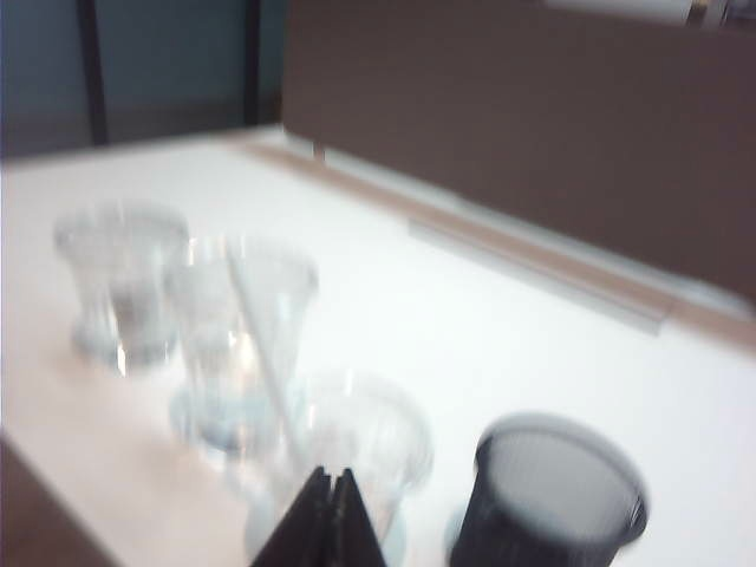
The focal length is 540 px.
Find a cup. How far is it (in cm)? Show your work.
Position in the image: (558, 501)
Edge pixels: (473, 490), (643, 490)
Size in pixels = 643 - 473 = 170 px
True size ≈ 8.9 cm
Depth = focal length · true size / size in pixels = 540 · 8.9 / 170 = 28.3 cm
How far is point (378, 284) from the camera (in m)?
0.648
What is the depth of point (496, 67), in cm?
78.4
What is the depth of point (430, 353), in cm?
53.7
